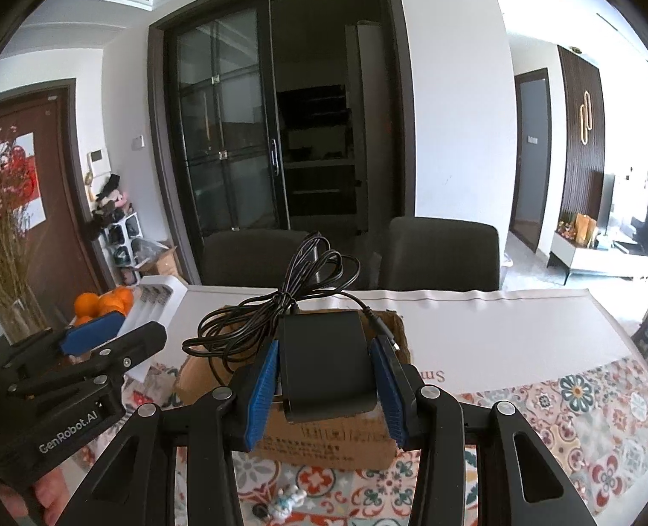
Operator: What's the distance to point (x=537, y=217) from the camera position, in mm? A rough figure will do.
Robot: 2487mm
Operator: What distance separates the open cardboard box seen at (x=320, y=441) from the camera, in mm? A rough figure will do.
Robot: 209mm
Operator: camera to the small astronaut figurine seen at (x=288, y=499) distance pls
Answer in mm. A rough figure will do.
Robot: 207mm
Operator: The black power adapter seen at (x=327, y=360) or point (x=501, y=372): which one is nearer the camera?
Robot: the black power adapter seen at (x=327, y=360)
